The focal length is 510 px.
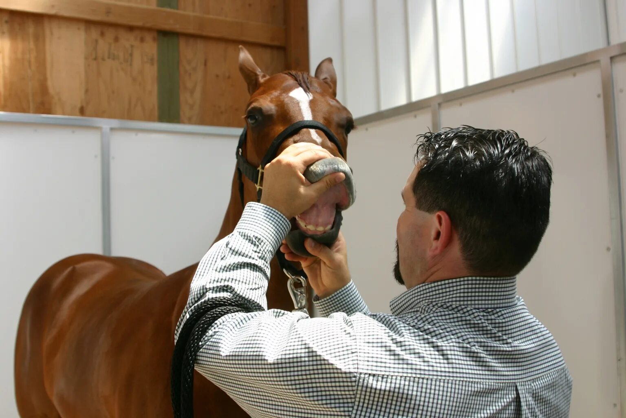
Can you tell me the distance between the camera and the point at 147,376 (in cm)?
131

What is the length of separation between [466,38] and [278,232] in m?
2.41

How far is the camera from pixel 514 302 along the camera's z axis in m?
0.80

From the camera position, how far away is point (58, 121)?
2775 mm

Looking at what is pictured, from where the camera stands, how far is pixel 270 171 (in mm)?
833

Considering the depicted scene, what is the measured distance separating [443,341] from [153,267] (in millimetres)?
2093

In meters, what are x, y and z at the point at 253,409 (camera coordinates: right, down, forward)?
(-0.09, 0.30, 0.77)

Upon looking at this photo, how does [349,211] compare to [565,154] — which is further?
[349,211]

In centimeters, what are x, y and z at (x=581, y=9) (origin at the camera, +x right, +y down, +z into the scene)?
(167, -124, 320)

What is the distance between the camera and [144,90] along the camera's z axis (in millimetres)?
3320

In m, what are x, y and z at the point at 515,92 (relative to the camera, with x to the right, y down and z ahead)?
(0.81, -0.46, 2.05)

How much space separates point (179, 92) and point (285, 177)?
112 inches

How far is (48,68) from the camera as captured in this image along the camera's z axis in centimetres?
304

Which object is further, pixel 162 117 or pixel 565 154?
pixel 162 117

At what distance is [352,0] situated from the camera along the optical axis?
316cm

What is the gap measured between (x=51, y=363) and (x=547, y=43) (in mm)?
3130

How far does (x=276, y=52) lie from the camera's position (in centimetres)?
371

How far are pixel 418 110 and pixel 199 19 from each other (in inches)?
69.0

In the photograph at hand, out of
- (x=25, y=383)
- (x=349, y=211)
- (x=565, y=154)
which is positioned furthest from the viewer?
(x=349, y=211)

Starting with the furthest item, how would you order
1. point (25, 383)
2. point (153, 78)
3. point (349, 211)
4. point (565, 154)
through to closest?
point (153, 78)
point (349, 211)
point (25, 383)
point (565, 154)

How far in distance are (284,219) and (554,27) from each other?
297 centimetres

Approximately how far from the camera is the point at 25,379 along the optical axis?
2.28m
